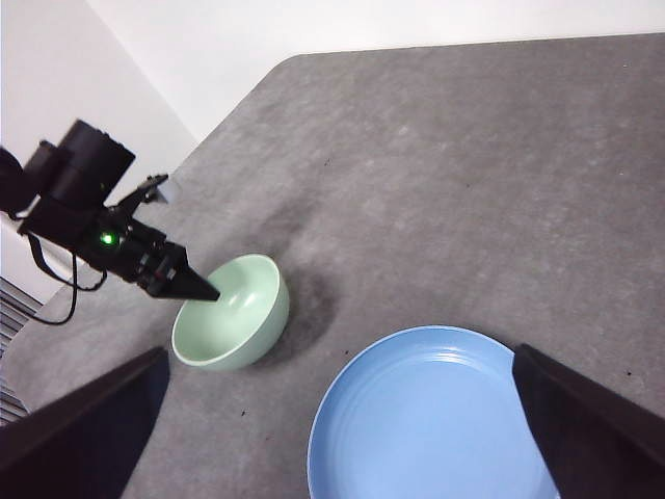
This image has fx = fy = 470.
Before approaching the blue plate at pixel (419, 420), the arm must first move 65 millimeters right and 205 millimeters down.
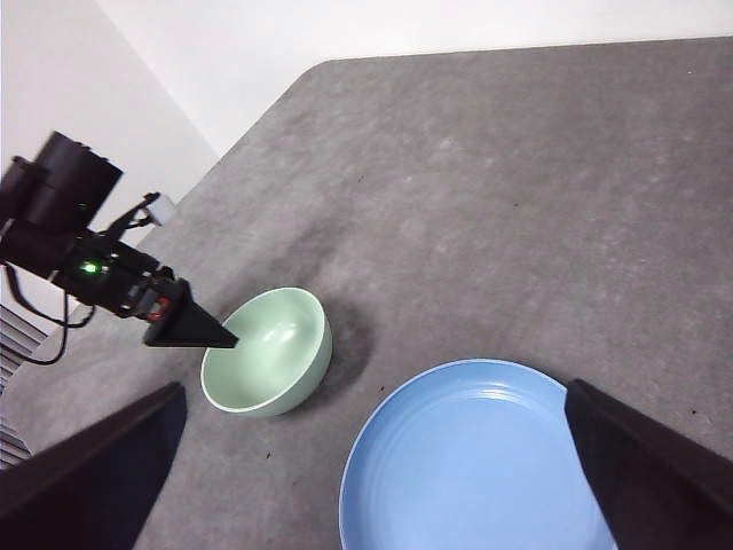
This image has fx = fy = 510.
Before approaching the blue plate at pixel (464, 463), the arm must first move 67 millimeters right and 205 millimeters down.
